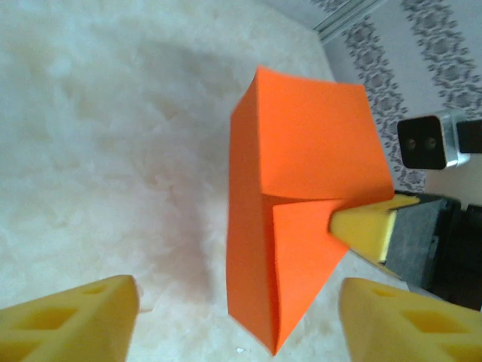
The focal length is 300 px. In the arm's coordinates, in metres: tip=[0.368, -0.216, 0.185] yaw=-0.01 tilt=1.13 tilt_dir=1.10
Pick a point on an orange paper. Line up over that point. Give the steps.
Orange paper: at (306, 158)
Spot straight below the gripper: (67, 315)
Gap right in the picture ~ 0.084 m
Gap up in the picture ~ 0.098 m
Picture right, in the arm's axes = (cos(yaw), sin(yaw)) = (cos(-0.01), sin(-0.01)) = (1.000, -0.010)
Picture up, in the arm's axes = (-sin(yaw), cos(yaw)) = (0.010, 1.000)
Move = gap right * picture right + gap up * picture up = 0.084 * (1.000, -0.010) + 0.098 * (0.010, 1.000) = (0.085, 0.097) m
Target = tip + move = (0.368, -0.216) + (0.085, 0.097) = (0.453, -0.119) m
Distance to move = sqrt(0.085**2 + 0.097**2) = 0.129 m
Already lined up (within 0.02 m)? 0.129 >= 0.02, so no
